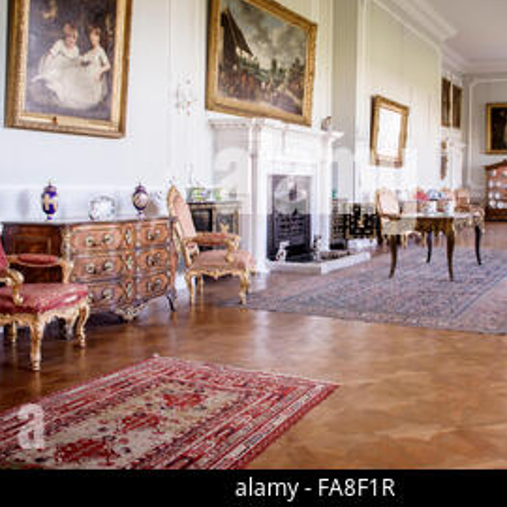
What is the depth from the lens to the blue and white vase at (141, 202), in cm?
579.3
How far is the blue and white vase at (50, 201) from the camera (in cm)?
490.6
